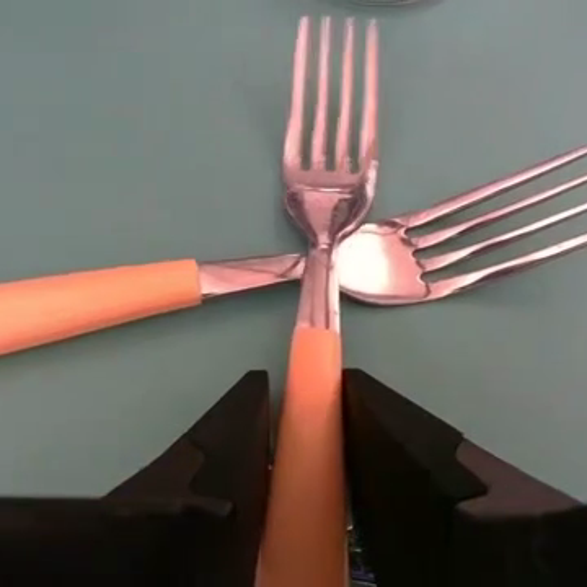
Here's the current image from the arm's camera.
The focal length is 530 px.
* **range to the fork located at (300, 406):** 3.8 in.
